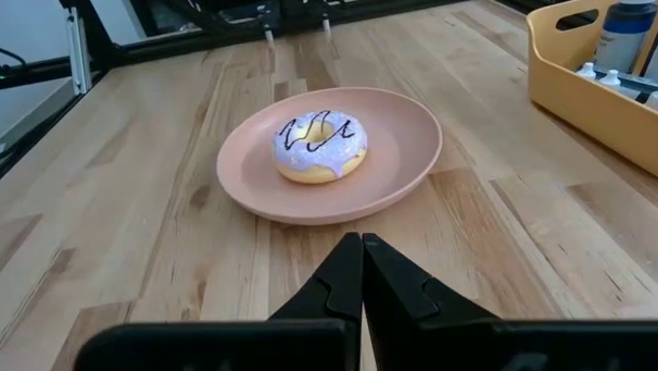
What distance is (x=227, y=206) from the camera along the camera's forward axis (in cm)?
29.6

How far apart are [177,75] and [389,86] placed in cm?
35.6

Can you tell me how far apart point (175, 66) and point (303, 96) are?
1.137ft

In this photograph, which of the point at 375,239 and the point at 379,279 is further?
the point at 375,239

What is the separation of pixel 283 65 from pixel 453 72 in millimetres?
245

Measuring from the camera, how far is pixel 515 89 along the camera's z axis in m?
0.373

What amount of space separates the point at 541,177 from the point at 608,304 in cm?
10.7

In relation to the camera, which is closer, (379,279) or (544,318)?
(379,279)

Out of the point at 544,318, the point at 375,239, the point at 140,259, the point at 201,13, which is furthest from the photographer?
the point at 201,13

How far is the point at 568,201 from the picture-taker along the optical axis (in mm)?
240

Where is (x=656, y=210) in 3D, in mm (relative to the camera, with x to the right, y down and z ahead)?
(209, 16, 222)

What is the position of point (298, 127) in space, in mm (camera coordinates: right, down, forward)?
(-27, -50, 309)

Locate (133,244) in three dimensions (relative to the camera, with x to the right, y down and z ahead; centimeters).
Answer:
(-15.4, 4.6, 27.6)

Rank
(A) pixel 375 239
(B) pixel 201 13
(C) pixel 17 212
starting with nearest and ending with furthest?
(A) pixel 375 239, (C) pixel 17 212, (B) pixel 201 13

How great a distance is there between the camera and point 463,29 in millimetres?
537

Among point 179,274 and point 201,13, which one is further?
point 201,13

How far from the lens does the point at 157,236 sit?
27.9 cm

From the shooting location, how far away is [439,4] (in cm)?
65.6

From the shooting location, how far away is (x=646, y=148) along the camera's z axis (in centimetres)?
24.6

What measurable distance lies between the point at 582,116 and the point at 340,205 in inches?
8.60

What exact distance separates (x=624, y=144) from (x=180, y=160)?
39.1 cm

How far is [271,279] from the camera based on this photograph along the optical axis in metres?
0.233

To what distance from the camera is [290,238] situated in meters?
0.258
